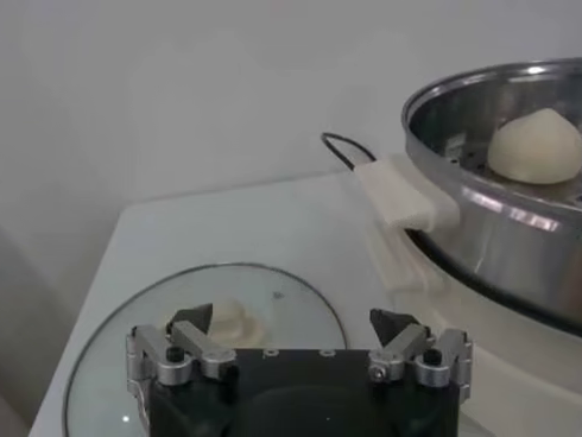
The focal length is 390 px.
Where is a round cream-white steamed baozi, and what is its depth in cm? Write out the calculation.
Position in the image: (537, 149)
Opposite edges: (536, 112), (536, 183)
Span in the image = 183 - 112 = 71 px
True span ≈ 6.1 cm
Depth = focal length * true span / span in the image = 390 * 6.1 / 71 = 33.5 cm
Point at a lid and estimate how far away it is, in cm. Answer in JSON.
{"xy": [273, 312], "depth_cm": 42.9}
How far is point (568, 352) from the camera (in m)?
0.22
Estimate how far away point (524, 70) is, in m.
0.36
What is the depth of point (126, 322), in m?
0.44
